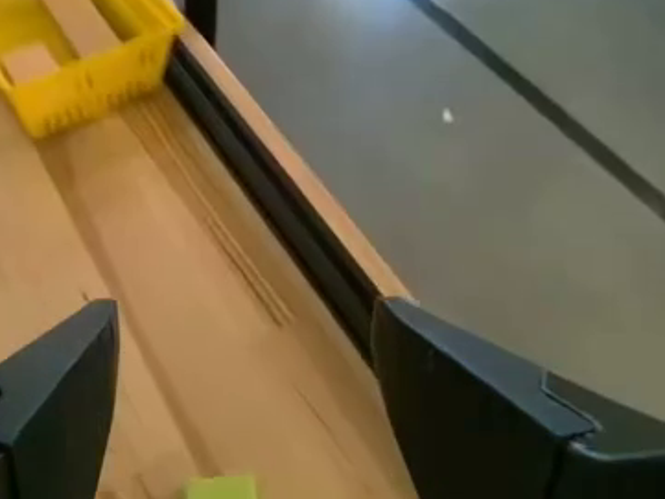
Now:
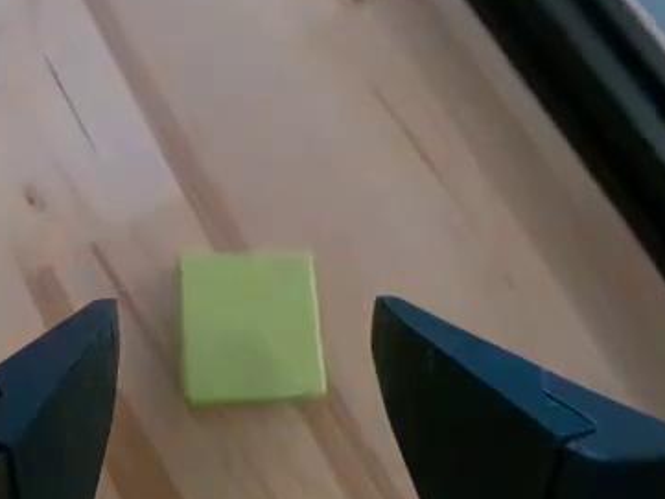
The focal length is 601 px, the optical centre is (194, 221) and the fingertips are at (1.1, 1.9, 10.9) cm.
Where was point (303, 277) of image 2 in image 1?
[250, 492]
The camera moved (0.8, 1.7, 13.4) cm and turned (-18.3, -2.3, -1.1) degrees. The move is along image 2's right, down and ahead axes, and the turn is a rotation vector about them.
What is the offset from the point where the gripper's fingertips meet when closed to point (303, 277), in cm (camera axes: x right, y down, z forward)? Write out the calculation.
In image 1: (250, 492)
Lens distortion: small
With the camera's turn undone = (250, 492) rotated by (18.3, 2.3, 1.1) degrees = (266, 286)
Disparity in x = 266 - 303 = -37 px
Pixels from centre = 266 - 194 = 72 px
Depth = (focal length * move right - pixels from centre * move ahead) / disparity = (601 * 0.8 - 72 * 13.4) / (-37) = (480.8 - 964.8) / (-37) = -484 / (-37) = 13.1 cm
Right of the camera = (x - centre x) * depth / focal length = (303 - 194) * 13.1 / 601 = 2.4 cm
Down from the camera = (y - centre y) * depth / focal length = (277 - 221) * 13.1 / 601 = 1.2 cm
Offset = (right, down, depth) - fingertips = (2.4, 1.2, 13.1) - (1.1, 1.9, 10.9) = (1.3, -0.7, 2.2) cm
If I closed now, would that point be between the fingertips? no
